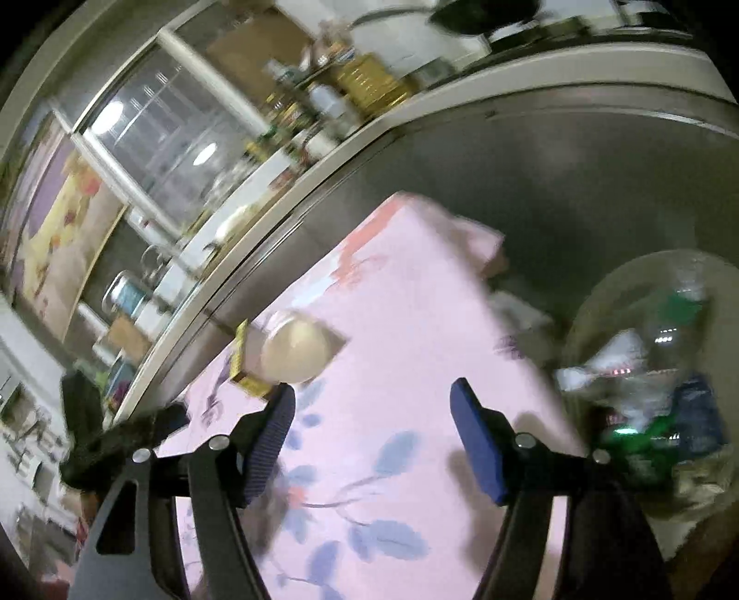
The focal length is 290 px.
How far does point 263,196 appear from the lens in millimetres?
1050

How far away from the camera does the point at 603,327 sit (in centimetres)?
16.2

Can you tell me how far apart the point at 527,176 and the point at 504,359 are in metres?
0.429

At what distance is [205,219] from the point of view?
3.489 ft

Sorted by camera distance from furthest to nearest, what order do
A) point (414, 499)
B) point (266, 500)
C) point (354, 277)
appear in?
point (354, 277) → point (266, 500) → point (414, 499)

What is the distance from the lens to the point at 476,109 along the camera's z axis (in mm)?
384

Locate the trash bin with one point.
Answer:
(656, 369)

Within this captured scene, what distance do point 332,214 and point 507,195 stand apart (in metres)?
0.452

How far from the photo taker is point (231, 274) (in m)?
0.703

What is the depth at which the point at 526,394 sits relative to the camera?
14.2 centimetres

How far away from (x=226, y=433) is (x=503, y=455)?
1.334 feet

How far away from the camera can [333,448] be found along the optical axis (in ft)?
0.721

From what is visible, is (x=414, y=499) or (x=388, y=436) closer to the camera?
(x=414, y=499)

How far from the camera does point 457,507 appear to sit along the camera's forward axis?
13.2cm

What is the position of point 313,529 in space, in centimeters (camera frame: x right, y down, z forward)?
(-4.8, 17.3, 17.8)

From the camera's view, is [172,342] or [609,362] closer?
[609,362]

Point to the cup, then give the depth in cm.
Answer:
(293, 356), 27.9 cm

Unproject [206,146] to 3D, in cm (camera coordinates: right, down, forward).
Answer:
(-79.7, -81.0, 101.0)

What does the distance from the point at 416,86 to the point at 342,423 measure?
105.0 cm
